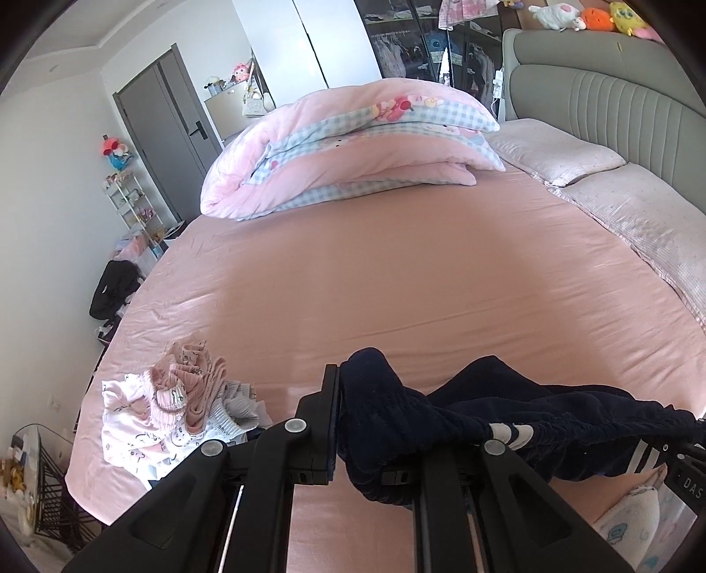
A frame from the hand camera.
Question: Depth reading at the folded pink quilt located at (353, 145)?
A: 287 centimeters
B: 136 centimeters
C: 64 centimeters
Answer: C

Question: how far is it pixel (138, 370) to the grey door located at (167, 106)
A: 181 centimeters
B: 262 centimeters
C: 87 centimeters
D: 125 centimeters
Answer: B

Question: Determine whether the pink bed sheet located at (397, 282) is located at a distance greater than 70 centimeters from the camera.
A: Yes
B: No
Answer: B

